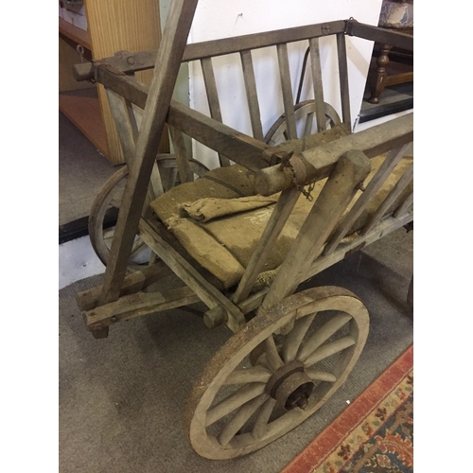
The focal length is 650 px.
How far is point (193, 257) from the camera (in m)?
1.54
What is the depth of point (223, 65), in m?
1.94
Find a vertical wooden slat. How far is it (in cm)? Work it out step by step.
Position in the image: (130, 139)
Edges: (109, 89), (155, 198)
Apparent size = √((155 - 109)² + (198 - 89)²) = 118 px
Physical size ≈ 27.9 cm
Depth = focal length · physical size / apparent size = 650 · 27.9 / 118 = 153.7 cm
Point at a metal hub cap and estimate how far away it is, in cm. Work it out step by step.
Position in the image: (290, 386)
Edges: (289, 361), (291, 408)
Apparent size = √((291 - 289)² + (408 - 361)²) = 47 px
Physical size ≈ 10.4 cm
Depth = focal length · physical size / apparent size = 650 · 10.4 / 47 = 143.8 cm
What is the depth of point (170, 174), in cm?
190.9
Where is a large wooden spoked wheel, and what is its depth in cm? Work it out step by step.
Position in the image: (275, 372)
Edges: (192, 446), (359, 300)
Apparent size = √((359 - 192)² + (446 - 300)²) = 222 px
Physical size ≈ 50.2 cm
Depth = focal length · physical size / apparent size = 650 · 50.2 / 222 = 147.0 cm
